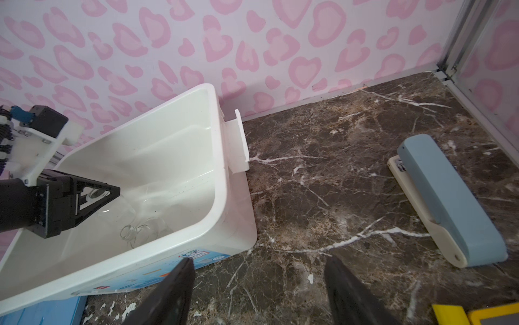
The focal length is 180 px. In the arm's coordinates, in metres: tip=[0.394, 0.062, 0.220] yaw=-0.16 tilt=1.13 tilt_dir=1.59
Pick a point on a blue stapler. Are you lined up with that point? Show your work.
Blue stapler: at (465, 235)
Where the gripper would land if it went straight down: (308, 290)
Error right in the image: about 0.178 m
Error up in the image: about 0.040 m
Image right, in the arm's axes = (cos(yaw), sin(yaw)) = (cos(-0.16), sin(-0.16)) = (0.987, -0.159)
Image up, in the arm's axes = (-sin(yaw), cos(yaw)) = (0.159, 0.987)
Move = error right * image right + error up * image up = 0.178 * (0.987, -0.159) + 0.040 * (0.159, 0.987) = (0.182, 0.011) m
New position = tip + move = (0.394, 0.062) + (0.182, 0.011) = (0.576, 0.073) m
Distance to move = sqrt(0.182^2 + 0.011^2) = 0.182 m
Lined up (within 0.02 m)? 0.182 >= 0.02, so no
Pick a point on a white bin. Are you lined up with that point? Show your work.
White bin: at (173, 157)
Where the gripper would land if it went straight down: (308, 290)
Error right in the image: about -0.230 m
Error up in the image: about 0.221 m
Image right, in the arm's axes = (cos(yaw), sin(yaw)) = (cos(-0.16), sin(-0.16)) = (0.987, -0.159)
Image up, in the arm's axes = (-sin(yaw), cos(yaw)) = (0.159, 0.987)
Move = error right * image right + error up * image up = -0.230 * (0.987, -0.159) + 0.221 * (0.159, 0.987) = (-0.192, 0.255) m
New position = tip + move = (0.394, 0.062) + (-0.192, 0.255) = (0.202, 0.317) m
Distance to move = sqrt((-0.192)^2 + 0.255^2) = 0.319 m
Lined up (within 0.02 m)? 0.319 >= 0.02, so no
